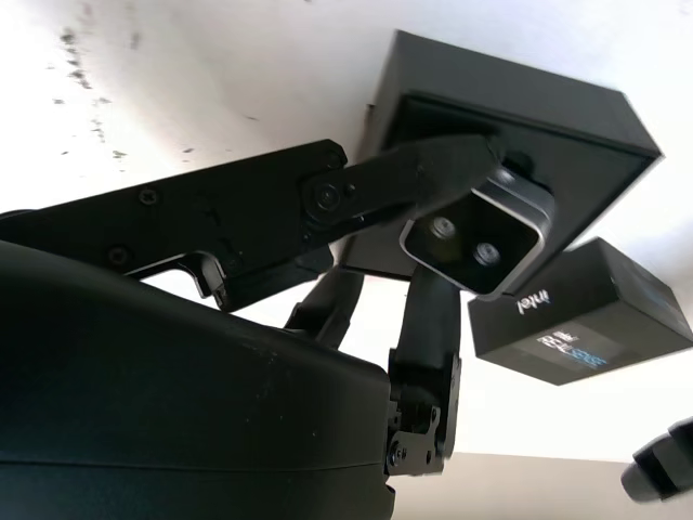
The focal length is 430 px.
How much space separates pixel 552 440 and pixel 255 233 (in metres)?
0.623

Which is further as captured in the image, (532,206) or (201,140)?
(201,140)

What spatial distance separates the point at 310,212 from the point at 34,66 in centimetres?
13.4

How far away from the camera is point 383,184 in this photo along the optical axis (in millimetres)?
93

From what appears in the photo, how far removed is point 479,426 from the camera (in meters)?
0.516

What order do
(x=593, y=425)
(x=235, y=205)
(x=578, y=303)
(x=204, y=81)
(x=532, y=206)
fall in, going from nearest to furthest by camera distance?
1. (x=235, y=205)
2. (x=532, y=206)
3. (x=204, y=81)
4. (x=578, y=303)
5. (x=593, y=425)

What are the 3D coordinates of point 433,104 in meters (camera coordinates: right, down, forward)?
(0.020, -0.041, 0.110)

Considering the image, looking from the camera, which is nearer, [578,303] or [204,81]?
[204,81]

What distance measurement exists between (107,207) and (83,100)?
118 mm

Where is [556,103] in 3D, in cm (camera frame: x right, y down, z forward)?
(6.1, -4.8, 13.0)

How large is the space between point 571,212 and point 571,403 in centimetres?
36.8

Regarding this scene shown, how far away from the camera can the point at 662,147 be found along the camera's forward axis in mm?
170

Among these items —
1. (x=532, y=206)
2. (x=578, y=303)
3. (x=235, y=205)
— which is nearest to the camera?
(x=235, y=205)

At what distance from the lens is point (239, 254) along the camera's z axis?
8.0 centimetres

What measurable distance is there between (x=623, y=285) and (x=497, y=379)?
0.662 feet

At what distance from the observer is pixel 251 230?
3.19 inches

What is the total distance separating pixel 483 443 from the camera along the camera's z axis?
23.28 inches

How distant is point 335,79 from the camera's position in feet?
0.489

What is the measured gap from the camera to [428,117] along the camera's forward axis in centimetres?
11.3

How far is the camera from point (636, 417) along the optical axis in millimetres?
478

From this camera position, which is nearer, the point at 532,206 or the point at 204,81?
the point at 532,206

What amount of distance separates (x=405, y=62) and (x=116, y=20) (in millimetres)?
93

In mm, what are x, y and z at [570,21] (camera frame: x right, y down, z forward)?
(67, -75, 132)
